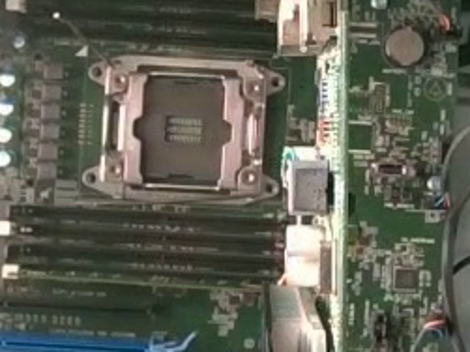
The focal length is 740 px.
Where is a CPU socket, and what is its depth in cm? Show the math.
Position in the image: (184, 118)
Opposite edges: (104, 126), (263, 134)
Span in pixels = √((263 − 104)² + (134 − 126)²) = 159 px
Actual span ≈ 8.3 cm
Distance = focal length × actual span ÷ span in pixels = 740 × 8.3 ÷ 159 = 38.6 cm
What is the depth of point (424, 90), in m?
0.393
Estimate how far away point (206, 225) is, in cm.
38.6
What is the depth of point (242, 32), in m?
0.388
